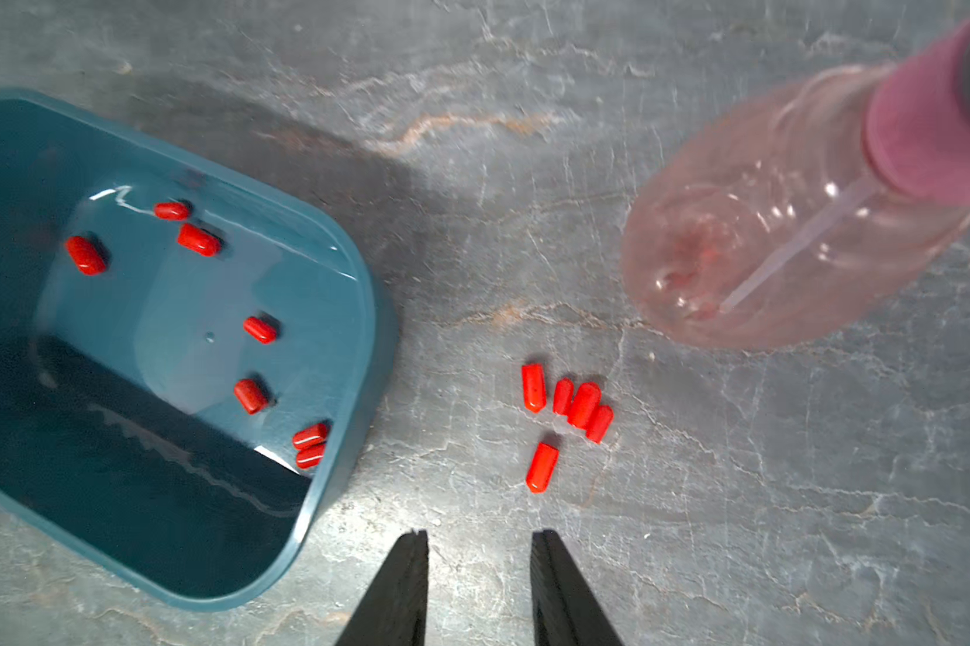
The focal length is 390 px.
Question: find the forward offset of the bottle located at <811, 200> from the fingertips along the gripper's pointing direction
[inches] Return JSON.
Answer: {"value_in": 1.6}

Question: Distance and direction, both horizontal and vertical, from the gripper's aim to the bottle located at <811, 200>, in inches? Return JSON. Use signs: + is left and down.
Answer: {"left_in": -3.3, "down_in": -2.9}

